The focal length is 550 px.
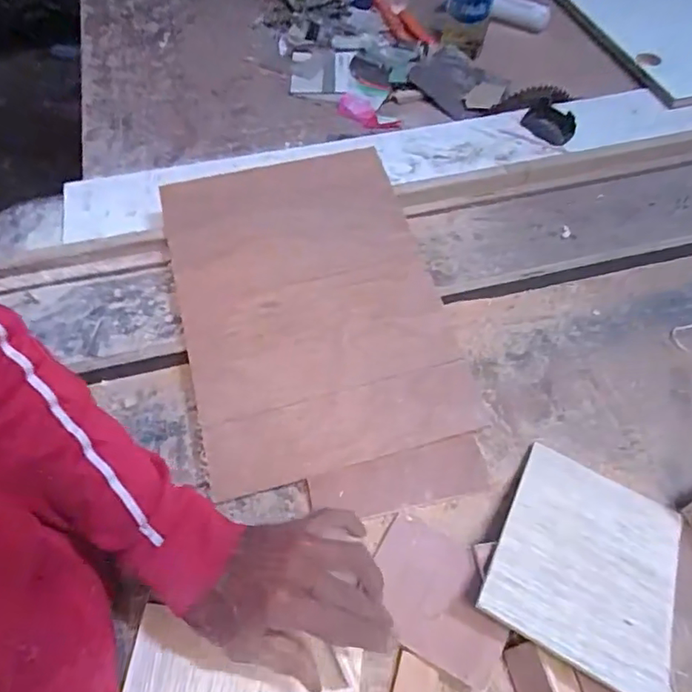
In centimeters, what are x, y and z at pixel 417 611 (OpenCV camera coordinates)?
(5.4, 20.2, 42.1)

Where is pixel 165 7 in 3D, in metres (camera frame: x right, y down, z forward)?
(-0.304, -0.571, 0.931)

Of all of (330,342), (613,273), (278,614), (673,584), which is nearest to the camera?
(278,614)

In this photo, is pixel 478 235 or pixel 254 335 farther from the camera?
pixel 478 235

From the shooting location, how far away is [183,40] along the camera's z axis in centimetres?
87.7

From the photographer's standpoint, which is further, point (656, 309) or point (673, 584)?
point (656, 309)

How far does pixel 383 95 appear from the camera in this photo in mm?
800

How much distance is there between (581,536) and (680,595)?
0.09m

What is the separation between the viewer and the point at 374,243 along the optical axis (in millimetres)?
588

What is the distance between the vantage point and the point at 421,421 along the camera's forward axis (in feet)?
1.65

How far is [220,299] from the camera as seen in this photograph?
1.831 ft

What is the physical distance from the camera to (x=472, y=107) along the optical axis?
781 mm

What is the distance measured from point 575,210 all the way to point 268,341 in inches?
15.29

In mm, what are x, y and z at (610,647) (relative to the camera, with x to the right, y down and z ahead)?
(180, 205, 376)

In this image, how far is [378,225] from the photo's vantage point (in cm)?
59.8

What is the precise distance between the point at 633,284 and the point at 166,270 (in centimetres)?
50.7

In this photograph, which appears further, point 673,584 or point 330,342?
point 330,342

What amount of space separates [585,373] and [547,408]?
0.202 ft

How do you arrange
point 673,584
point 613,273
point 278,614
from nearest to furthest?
point 278,614
point 673,584
point 613,273

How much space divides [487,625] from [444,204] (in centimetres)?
44.5

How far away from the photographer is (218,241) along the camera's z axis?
0.58 meters

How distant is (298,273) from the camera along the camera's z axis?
572 millimetres

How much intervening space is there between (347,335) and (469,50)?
564mm
